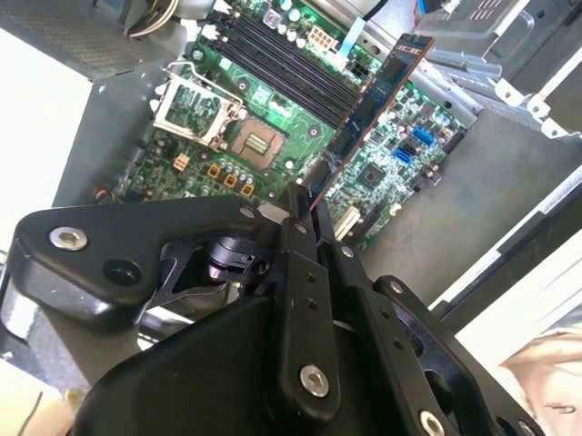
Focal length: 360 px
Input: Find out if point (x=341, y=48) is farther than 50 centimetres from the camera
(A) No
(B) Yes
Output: A
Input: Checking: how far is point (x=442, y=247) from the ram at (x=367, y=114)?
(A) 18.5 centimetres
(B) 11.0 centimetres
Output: A
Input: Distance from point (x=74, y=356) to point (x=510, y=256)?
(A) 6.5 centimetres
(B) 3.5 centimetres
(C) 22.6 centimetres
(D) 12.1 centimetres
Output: C
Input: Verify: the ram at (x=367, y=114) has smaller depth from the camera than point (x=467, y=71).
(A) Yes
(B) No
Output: A
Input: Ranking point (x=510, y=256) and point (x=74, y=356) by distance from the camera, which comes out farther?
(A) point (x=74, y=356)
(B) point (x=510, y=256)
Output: B
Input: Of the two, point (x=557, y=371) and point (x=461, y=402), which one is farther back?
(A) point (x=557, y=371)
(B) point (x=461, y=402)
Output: A
